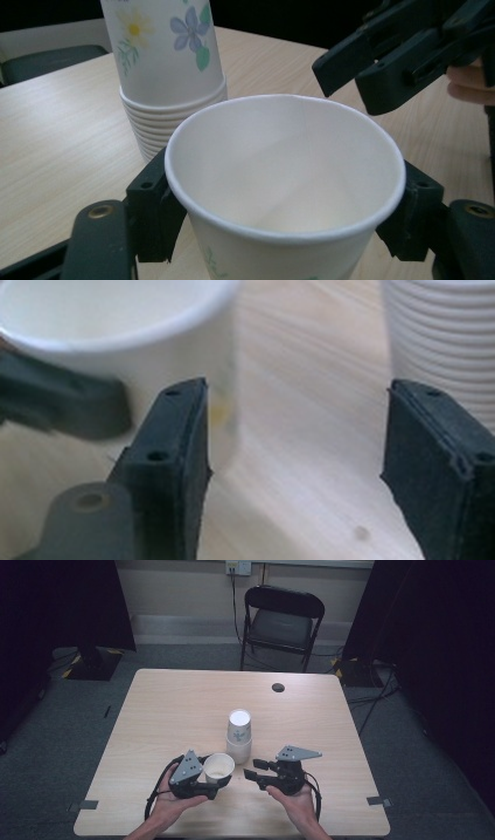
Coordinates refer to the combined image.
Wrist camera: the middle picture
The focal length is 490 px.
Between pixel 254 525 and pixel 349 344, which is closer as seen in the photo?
pixel 254 525

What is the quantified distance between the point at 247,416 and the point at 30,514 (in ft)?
0.433

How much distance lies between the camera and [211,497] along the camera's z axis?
24.5cm

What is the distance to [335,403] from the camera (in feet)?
0.851

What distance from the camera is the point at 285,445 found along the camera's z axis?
25.2 centimetres

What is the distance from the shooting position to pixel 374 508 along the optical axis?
8.45 inches

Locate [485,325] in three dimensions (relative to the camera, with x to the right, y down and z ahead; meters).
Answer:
(0.073, -0.029, 0.148)

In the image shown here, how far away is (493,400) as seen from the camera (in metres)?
0.171

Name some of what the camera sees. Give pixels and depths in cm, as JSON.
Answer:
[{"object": "held cup", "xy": [127, 321], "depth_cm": 17.2}]

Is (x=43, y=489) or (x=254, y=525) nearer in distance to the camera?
(x=254, y=525)

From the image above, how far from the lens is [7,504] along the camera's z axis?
28.8 cm

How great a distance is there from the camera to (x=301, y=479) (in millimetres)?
236

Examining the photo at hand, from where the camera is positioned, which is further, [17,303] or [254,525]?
[254,525]

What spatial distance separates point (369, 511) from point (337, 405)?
0.064 m

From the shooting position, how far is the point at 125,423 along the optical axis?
13.9 centimetres

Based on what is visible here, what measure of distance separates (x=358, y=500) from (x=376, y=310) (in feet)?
0.430

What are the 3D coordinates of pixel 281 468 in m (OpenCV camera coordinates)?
(0.017, 0.024, 0.244)

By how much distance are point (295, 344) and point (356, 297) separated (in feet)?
0.174
